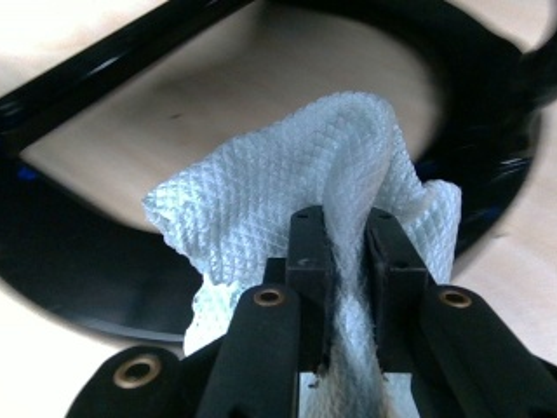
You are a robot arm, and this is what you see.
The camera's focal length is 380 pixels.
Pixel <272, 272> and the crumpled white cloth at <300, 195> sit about 3.3 cm from each other.
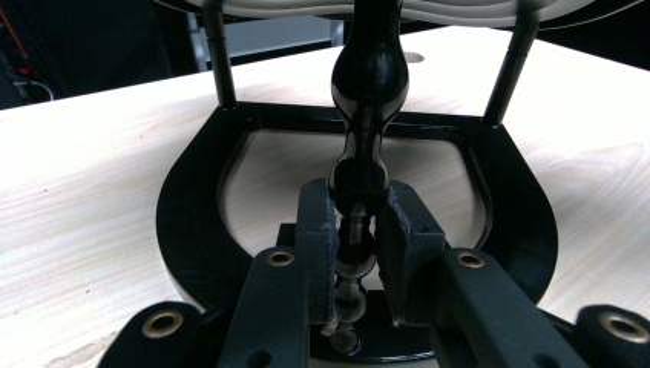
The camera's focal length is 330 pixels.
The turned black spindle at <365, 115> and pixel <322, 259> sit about 3.6 cm from each other.
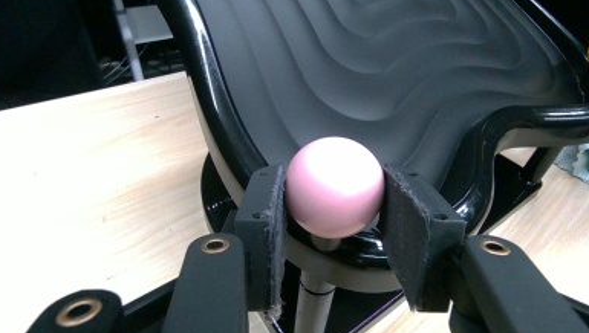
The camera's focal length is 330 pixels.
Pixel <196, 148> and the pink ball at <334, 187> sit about 26.1 cm from each other.
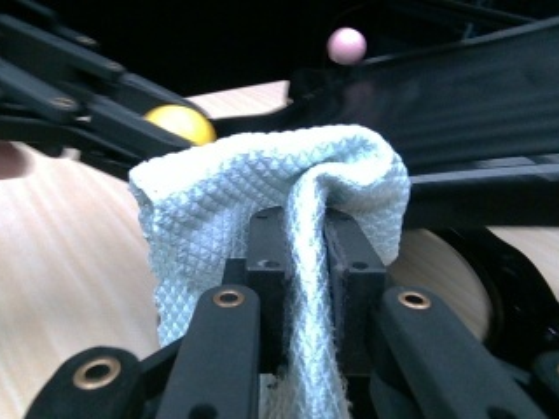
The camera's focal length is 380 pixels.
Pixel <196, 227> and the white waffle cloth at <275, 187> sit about 2.4 cm from each other.
